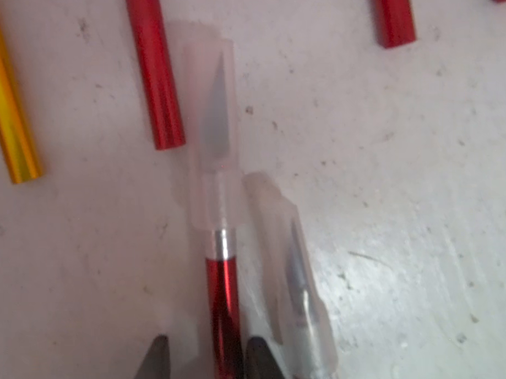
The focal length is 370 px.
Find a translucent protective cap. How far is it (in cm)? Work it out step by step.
Pixel: (218, 194)
Edge pixels: (187, 133), (237, 131)
Apparent span = sqrt((237 - 187)**2 + (133 - 131)**2) = 50 px
Physical span ~ 1.2 cm
Distance = focal length * physical span / apparent span = 370 * 1.2 / 50 = 8.9 cm
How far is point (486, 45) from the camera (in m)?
0.094
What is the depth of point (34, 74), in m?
0.088
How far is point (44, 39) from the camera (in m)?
0.088
